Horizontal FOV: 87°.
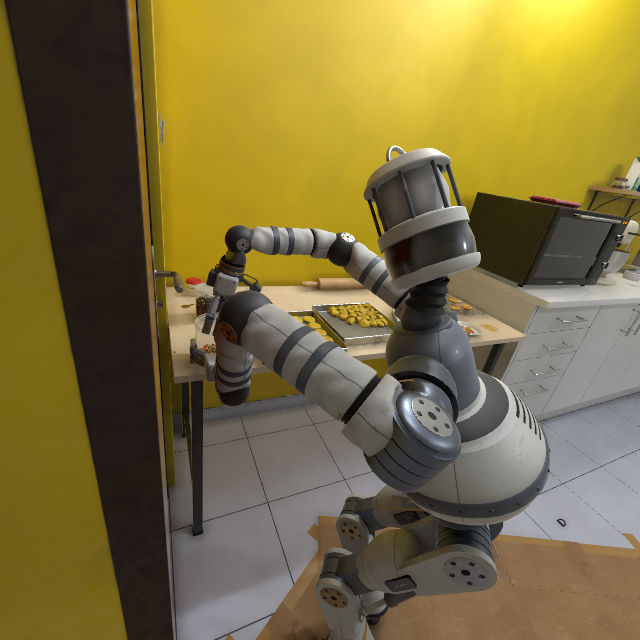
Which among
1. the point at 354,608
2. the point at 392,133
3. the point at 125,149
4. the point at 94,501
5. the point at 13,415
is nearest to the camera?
the point at 125,149

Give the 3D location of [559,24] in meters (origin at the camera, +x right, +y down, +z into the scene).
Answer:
(1.090, -1.345, 1.517)

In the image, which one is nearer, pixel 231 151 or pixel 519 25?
pixel 231 151

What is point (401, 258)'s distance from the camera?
0.52 meters

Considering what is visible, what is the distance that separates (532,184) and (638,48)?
2.730 feet

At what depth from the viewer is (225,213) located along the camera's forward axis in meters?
1.30

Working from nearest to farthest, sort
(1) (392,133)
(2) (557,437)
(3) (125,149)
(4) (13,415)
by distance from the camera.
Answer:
1. (3) (125,149)
2. (4) (13,415)
3. (1) (392,133)
4. (2) (557,437)

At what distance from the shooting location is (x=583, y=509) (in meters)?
1.58

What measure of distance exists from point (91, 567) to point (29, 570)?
68 millimetres

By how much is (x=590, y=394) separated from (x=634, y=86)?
182.2 cm

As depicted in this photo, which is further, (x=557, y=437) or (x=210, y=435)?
(x=557, y=437)

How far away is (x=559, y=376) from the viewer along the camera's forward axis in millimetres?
1840

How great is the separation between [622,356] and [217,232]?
2489 mm

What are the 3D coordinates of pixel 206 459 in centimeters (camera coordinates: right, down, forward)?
(-51.5, 63.3, 151.2)

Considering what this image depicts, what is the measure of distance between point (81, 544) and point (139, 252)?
0.40 m

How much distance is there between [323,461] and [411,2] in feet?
6.29

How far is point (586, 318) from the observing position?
5.459 feet

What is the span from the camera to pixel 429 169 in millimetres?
512

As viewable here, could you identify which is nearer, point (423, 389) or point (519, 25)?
point (423, 389)

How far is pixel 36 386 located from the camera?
0.32 meters

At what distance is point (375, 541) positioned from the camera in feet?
2.41

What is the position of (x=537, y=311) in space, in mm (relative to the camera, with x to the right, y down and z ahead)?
(947, -37, 1451)

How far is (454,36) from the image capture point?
1349 mm
